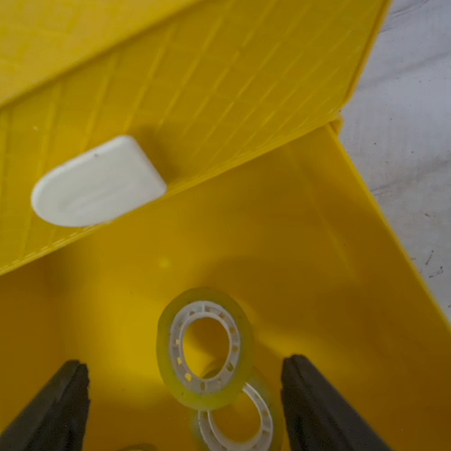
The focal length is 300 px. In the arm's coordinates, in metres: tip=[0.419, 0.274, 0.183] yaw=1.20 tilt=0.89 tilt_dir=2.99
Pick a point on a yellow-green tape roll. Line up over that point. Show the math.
Yellow-green tape roll: at (203, 394)
Where the gripper would land: (220, 358)
Error right in the picture ≈ -0.005 m
Error up in the picture ≈ -0.013 m
Picture right, in the arm's axes = (cos(yaw), sin(yaw)) = (cos(1.20), sin(1.20)) = (0.362, 0.932)
Picture up, in the arm's axes = (-sin(yaw), cos(yaw)) = (-0.932, 0.362)
Move = error right × picture right + error up × picture up = -0.005 × (0.362, 0.932) + (-0.013) × (-0.932, 0.362) = (0.010, -0.009) m
Target = tip + move = (0.419, 0.274) + (0.010, -0.009) = (0.429, 0.265) m
Distance to move = √(0.010² + (-0.009)²) = 0.013 m
Lined up before moving (within 0.02 m)? 0.013 < 0.02, so yes
